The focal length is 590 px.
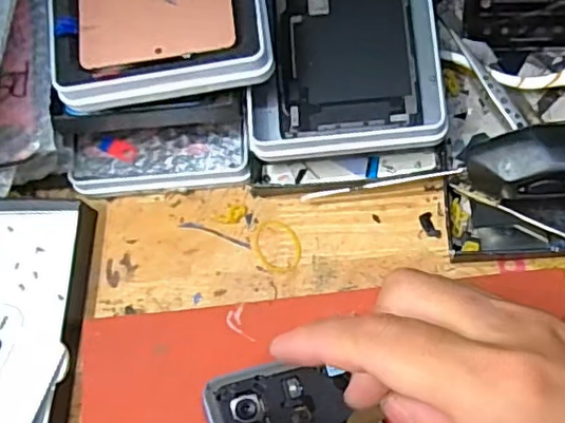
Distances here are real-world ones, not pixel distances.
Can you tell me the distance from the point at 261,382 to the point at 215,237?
10.1 centimetres

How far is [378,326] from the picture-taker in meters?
0.177

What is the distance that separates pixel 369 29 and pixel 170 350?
201mm

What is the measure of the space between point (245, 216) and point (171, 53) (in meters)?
0.090

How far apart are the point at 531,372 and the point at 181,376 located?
0.207 m

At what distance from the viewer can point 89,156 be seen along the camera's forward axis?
14.44 inches

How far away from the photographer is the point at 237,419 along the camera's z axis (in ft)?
0.864

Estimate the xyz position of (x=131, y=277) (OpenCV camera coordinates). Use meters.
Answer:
(-0.078, 0.040, 0.352)

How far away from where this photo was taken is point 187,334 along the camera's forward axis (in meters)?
0.323

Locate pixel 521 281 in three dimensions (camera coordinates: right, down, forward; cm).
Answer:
(12.8, 3.7, 29.7)

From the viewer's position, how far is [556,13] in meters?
0.321

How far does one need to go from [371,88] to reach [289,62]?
0.047m

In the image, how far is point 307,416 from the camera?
0.271 meters

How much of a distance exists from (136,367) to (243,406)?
3.06 inches

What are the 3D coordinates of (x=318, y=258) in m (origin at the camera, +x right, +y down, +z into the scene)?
(0.022, 0.027, 0.330)

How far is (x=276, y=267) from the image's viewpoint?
33.4 cm

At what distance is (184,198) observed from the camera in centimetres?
36.4

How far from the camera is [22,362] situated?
1.110 feet
